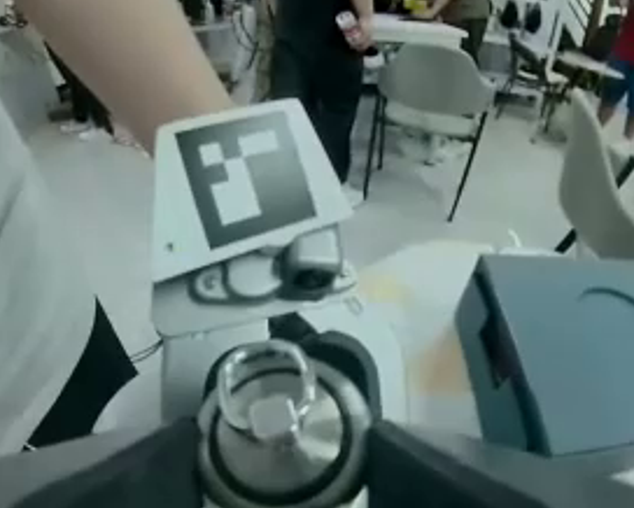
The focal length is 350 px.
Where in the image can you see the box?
x=611, y=348
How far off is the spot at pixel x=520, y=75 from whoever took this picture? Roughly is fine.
The camera is 256 cm from the spot at pixel x=520, y=75.
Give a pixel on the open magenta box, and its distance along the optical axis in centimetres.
There isn't an open magenta box in this view.
